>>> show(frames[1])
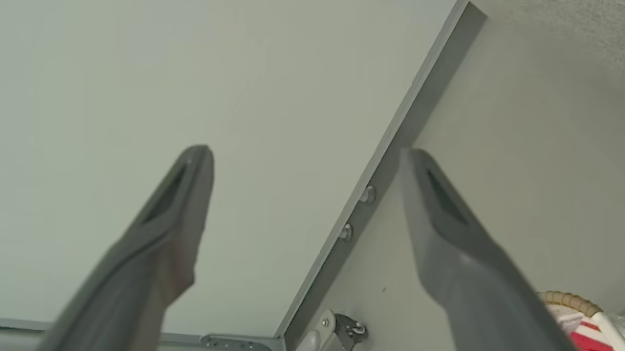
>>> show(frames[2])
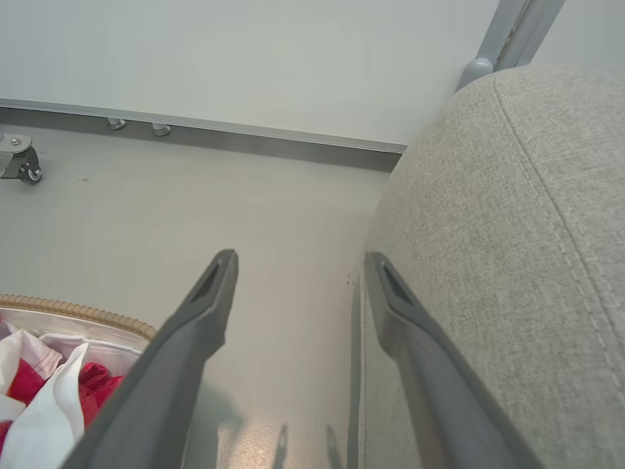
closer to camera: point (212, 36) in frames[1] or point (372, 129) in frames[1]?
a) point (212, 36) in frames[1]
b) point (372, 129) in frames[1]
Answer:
a
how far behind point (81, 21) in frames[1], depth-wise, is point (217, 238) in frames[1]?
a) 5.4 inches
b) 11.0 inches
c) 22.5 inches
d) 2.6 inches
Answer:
b
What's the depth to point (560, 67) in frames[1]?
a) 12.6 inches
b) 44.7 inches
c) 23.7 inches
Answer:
c
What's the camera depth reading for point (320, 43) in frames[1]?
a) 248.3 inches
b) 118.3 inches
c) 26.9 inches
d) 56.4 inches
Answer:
c
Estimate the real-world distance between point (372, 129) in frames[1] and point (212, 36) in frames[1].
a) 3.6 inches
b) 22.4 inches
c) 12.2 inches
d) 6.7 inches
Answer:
c
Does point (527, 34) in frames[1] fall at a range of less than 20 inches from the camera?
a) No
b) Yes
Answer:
b
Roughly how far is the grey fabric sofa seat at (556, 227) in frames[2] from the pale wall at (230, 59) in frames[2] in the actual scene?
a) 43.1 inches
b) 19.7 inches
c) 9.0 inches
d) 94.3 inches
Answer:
b
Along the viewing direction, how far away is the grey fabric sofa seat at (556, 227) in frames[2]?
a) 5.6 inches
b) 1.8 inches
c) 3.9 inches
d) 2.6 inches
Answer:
a
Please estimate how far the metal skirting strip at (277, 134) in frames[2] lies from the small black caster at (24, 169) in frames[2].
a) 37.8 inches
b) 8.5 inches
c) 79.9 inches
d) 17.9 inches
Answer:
d
